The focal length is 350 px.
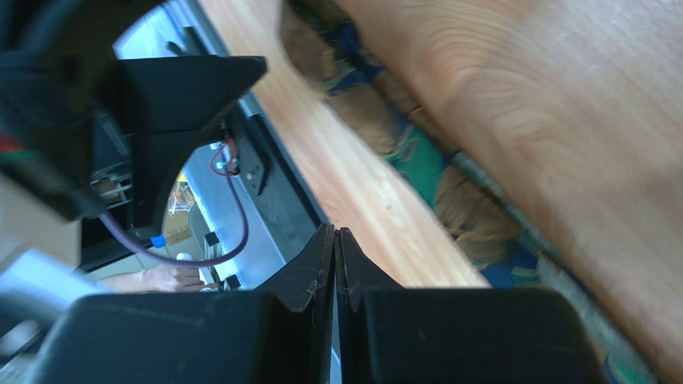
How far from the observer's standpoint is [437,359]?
30mm

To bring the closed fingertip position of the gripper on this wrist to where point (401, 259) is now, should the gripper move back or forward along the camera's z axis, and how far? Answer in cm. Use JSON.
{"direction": "forward", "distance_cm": 6.6}

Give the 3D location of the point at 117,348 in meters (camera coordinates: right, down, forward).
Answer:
(-0.020, 0.014, 0.031)

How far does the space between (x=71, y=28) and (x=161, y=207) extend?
0.10 metres

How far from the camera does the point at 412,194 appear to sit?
0.18 metres

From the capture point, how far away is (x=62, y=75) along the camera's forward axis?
92mm

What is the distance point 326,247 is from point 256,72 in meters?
0.14

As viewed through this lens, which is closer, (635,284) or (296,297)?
(296,297)

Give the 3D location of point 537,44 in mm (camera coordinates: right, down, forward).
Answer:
(63, -46, 107)

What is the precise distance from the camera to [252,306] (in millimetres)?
34

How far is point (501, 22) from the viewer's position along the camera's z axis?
0.372ft

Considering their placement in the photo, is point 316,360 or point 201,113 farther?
point 201,113

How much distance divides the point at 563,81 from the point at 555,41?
0.040 feet

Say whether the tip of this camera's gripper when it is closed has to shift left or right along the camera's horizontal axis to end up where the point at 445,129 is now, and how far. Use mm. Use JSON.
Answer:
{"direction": "right", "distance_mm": 48}

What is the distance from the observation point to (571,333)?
31 mm

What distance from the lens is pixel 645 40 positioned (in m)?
0.09

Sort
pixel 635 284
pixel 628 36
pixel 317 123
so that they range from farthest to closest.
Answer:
pixel 317 123 → pixel 635 284 → pixel 628 36

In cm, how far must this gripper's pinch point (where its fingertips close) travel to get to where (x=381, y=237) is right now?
8.2

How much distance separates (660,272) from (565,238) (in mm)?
27

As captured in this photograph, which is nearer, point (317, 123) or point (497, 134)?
point (497, 134)

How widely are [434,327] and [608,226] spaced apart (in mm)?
110

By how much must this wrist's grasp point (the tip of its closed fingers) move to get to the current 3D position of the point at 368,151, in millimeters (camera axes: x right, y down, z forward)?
(19, -40, 52)

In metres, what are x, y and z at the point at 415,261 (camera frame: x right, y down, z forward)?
(0.047, 0.041, 0.203)

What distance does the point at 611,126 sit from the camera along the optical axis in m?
0.10

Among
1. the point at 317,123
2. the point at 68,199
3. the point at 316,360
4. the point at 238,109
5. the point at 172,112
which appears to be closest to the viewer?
the point at 316,360

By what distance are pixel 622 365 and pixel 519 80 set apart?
10.3 cm

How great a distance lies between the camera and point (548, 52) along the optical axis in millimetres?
105
